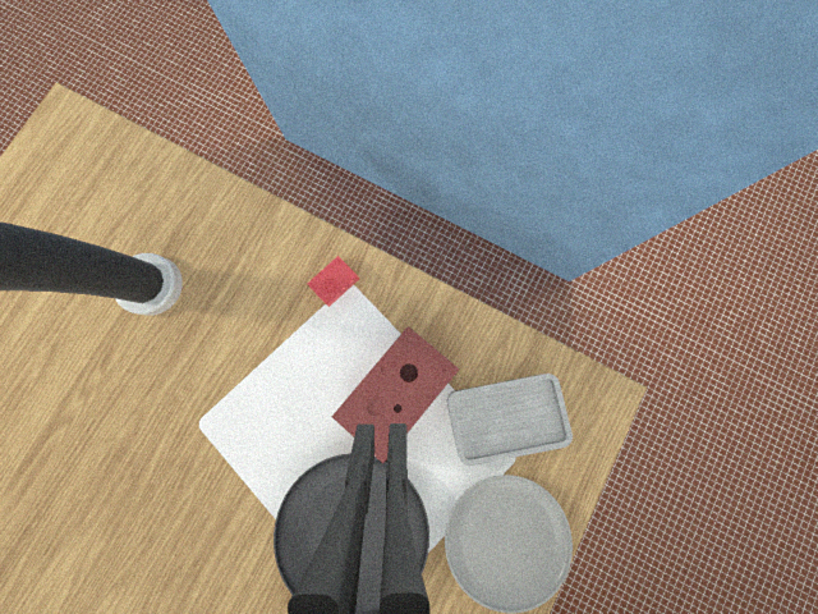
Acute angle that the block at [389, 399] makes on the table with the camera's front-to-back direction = 44 deg
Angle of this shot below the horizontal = 81 deg
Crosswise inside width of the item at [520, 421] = 83 millimeters
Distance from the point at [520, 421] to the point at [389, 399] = 189 millimeters
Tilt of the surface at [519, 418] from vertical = 90 deg
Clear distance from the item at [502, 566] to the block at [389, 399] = 110 millimeters
